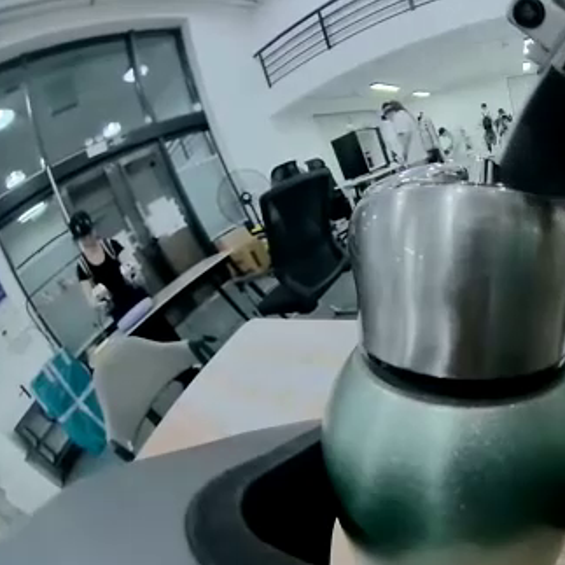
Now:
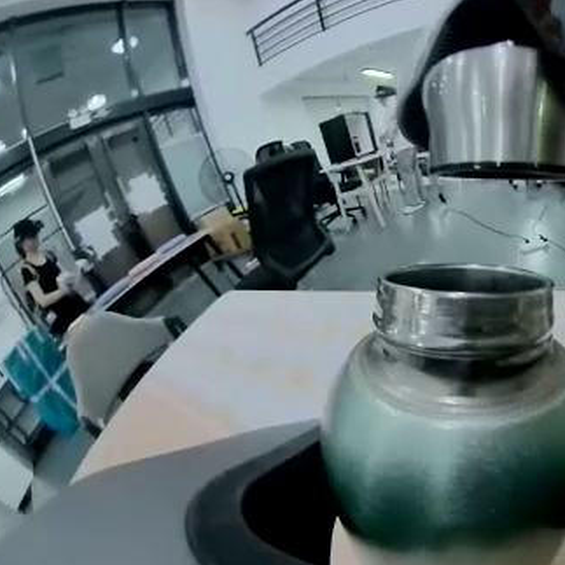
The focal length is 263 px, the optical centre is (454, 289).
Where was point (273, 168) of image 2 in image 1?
[289, 190]
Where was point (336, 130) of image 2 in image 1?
[348, 146]
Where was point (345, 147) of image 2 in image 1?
[358, 163]
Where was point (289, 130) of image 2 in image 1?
[303, 148]
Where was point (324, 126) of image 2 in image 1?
[336, 144]
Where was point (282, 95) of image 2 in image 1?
[293, 114]
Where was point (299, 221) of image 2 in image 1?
[317, 238]
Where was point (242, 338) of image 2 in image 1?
[268, 367]
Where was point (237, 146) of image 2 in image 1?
[252, 166]
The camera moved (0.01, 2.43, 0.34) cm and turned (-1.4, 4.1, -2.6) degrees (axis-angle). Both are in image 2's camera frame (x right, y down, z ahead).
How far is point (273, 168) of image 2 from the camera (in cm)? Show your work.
In image 1: (289, 190)
Lens distortion: too large to triangulate
Estimated depth ≈ 94.0 cm
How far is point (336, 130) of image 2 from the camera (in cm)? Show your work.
In image 1: (348, 146)
Lens distortion: too large to triangulate
Estimated depth ≈ 230.1 cm
